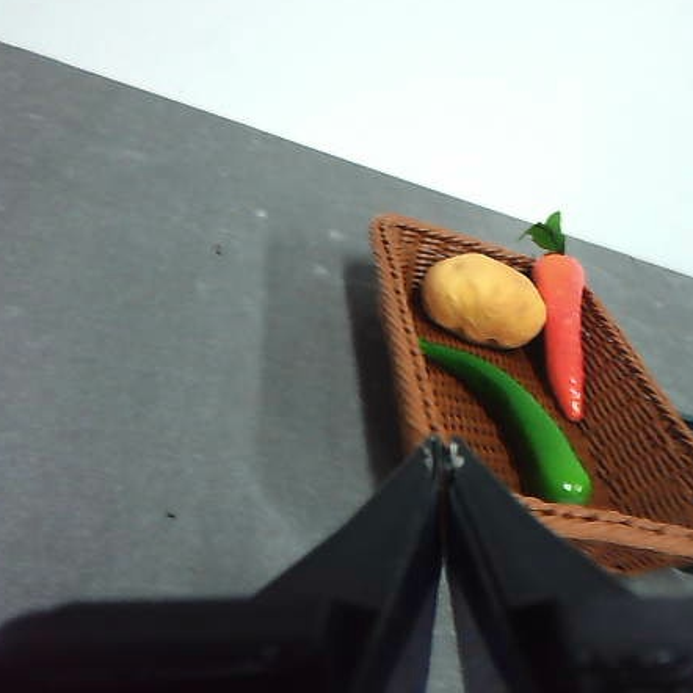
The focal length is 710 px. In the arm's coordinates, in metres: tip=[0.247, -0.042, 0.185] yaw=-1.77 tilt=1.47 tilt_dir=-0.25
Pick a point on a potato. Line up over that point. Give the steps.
Potato: pixel (483, 298)
Where the gripper would land: below the picture
Gap right in the picture ~ 0.076 m
Gap up in the picture ~ 0.333 m
Picture right, in the arm's axes = (cos(yaw), sin(yaw)) = (cos(-1.77), sin(-1.77)) = (-0.198, -0.980)
Picture up, in the arm's axes = (-sin(yaw), cos(yaw)) = (0.980, -0.198)
Move = gap right * picture right + gap up * picture up = 0.076 * (-0.198, -0.980) + 0.333 * (0.980, -0.198) = (0.311, -0.140) m
New position = tip + move = (0.247, -0.042) + (0.311, -0.140) = (0.558, -0.182) m
Length of the move = sqrt(0.311**2 + (-0.140)**2) = 0.341 m
Already lined up (within 0.02 m)? 0.341 >= 0.02, so no
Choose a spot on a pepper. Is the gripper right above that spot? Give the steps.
Pepper: pixel (510, 416)
Where the gripper would land: below the picture
Gap right in the picture ~ 0.102 m
Gap up in the picture ~ 0.244 m
Picture right, in the arm's axes = (cos(yaw), sin(yaw)) = (cos(-1.77), sin(-1.77)) = (-0.198, -0.980)
Picture up, in the arm's axes = (-sin(yaw), cos(yaw)) = (0.980, -0.198)
Move = gap right * picture right + gap up * picture up = 0.102 * (-0.198, -0.980) + 0.244 * (0.980, -0.198) = (0.219, -0.148) m
New position = tip + move = (0.247, -0.042) + (0.219, -0.148) = (0.466, -0.190) m
Length of the move = sqrt(0.219**2 + (-0.148)**2) = 0.264 m
Lined up (within 0.02 m)? 0.264 >= 0.02, so no
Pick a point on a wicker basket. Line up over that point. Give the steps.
Wicker basket: pixel (399, 348)
Where the gripper would land: below the picture
Gap right in the picture ~ 0.020 m
Gap up in the picture ~ 0.224 m
Picture right, in the arm's axes = (cos(yaw), sin(yaw)) = (cos(-1.77), sin(-1.77)) = (-0.198, -0.980)
Picture up, in the arm's axes = (-sin(yaw), cos(yaw)) = (0.980, -0.198)
Move = gap right * picture right + gap up * picture up = 0.020 * (-0.198, -0.980) + 0.224 * (0.980, -0.198) = (0.216, -0.064) m
New position = tip + move = (0.247, -0.042) + (0.216, -0.064) = (0.463, -0.106) m
Length of the move = sqrt(0.216**2 + (-0.064)**2) = 0.225 m
Already lined up (within 0.02 m)? 0.225 >= 0.02, so no
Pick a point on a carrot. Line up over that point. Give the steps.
Carrot: pixel (560, 331)
Where the gripper would land: below the picture
Gap right in the picture ~ 0.140 m
Gap up in the picture ~ 0.341 m
Picture right, in the arm's axes = (cos(yaw), sin(yaw)) = (cos(-1.77), sin(-1.77)) = (-0.198, -0.980)
Picture up, in the arm's axes = (-sin(yaw), cos(yaw)) = (0.980, -0.198)
Move = gap right * picture right + gap up * picture up = 0.140 * (-0.198, -0.980) + 0.341 * (0.980, -0.198) = (0.306, -0.205) m
New position = tip + move = (0.247, -0.042) + (0.306, -0.205) = (0.553, -0.247) m
Length of the move = sqrt(0.306**2 + (-0.205)**2) = 0.368 m
Already lined up (within 0.02 m)? 0.368 >= 0.02, so no
